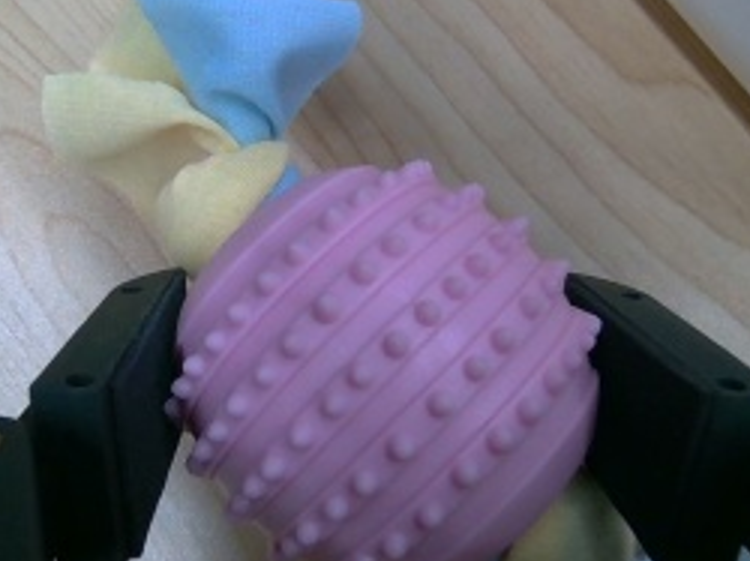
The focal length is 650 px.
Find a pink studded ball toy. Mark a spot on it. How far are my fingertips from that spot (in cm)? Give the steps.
Where the fingertips would meet: at (371, 334), depth ≈ 11.2 cm
Pink studded ball toy: at (388, 382), depth ≈ 7.2 cm
Ahead = object depth − fingertip depth = 7.2 − 11.2 = -4.0 cm
Right of the fingertips ≈ -0.1 cm
Down from the fingertips ≈ 0.3 cm
Distance = √(ahead² + right² + down²) = √((-4.0)² + (-0.1)² + 0.3²) = 4.0 cm
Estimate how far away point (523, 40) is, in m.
0.14
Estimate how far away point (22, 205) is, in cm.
13.1
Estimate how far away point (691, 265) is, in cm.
13.6
